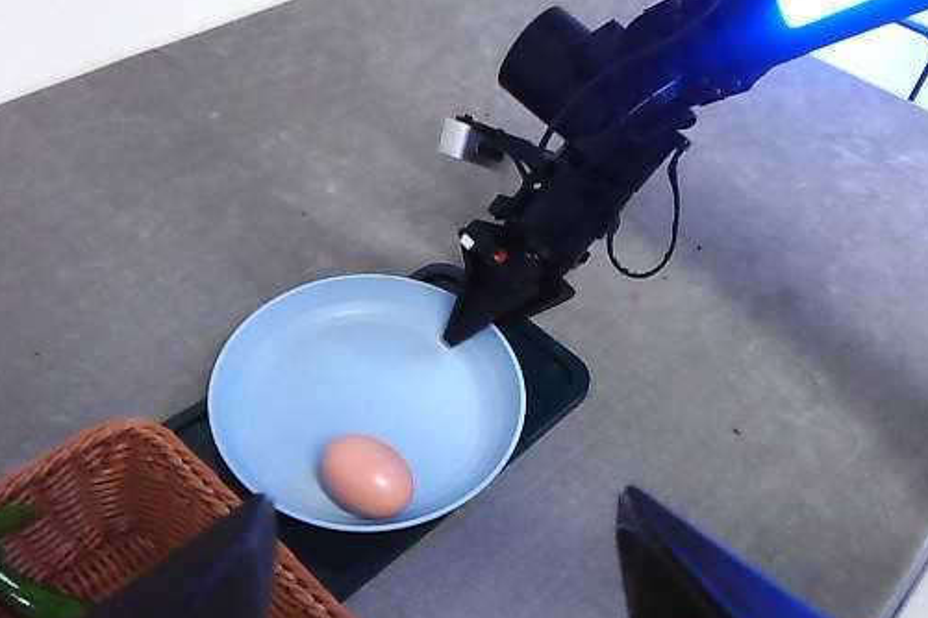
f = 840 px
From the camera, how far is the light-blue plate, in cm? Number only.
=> 58.9
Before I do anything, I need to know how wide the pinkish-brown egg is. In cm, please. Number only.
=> 6.2
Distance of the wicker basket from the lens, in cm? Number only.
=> 46.6
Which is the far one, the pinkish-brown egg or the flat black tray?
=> flat black tray
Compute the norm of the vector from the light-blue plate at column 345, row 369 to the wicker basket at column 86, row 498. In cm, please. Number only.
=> 18.6
